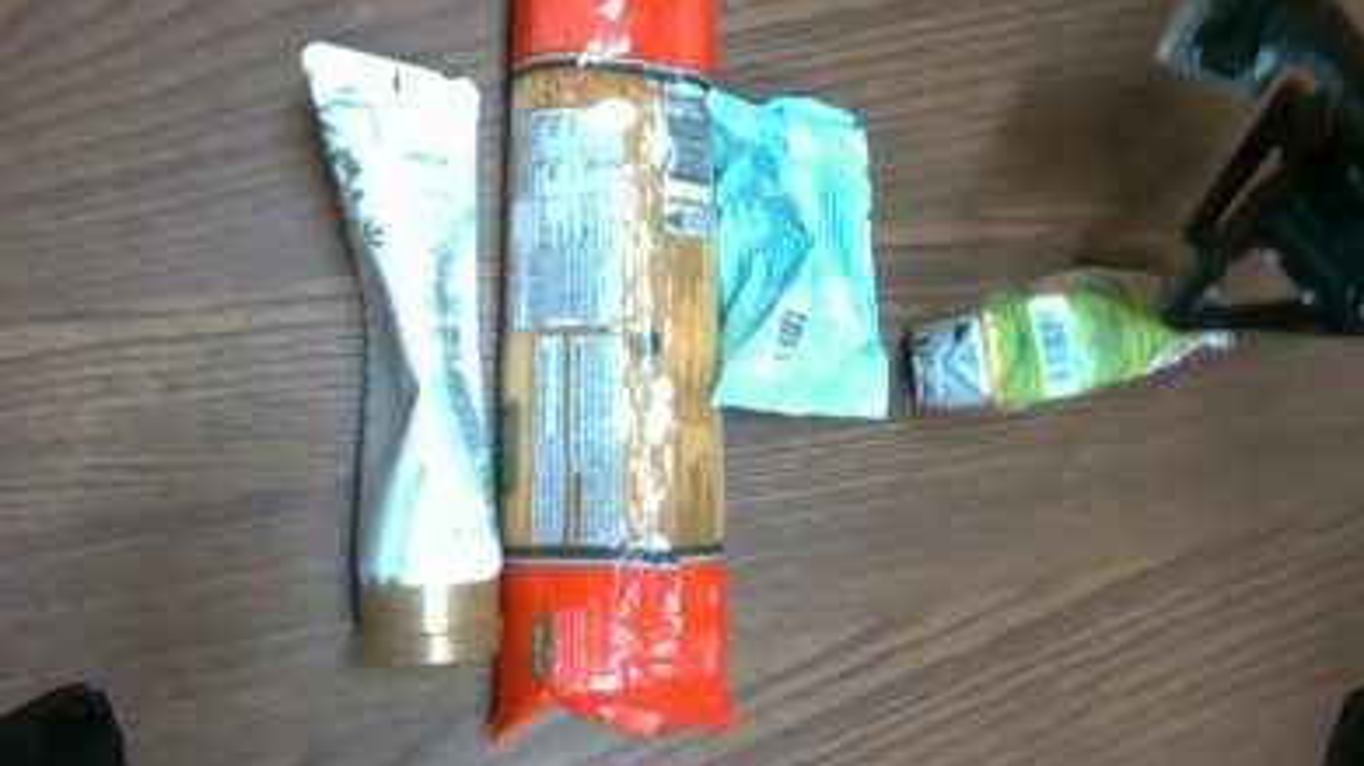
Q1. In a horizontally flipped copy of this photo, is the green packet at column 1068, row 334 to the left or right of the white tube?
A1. left

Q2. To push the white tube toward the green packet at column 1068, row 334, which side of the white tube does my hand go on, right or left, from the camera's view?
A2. left

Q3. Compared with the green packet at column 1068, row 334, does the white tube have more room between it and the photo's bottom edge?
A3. yes

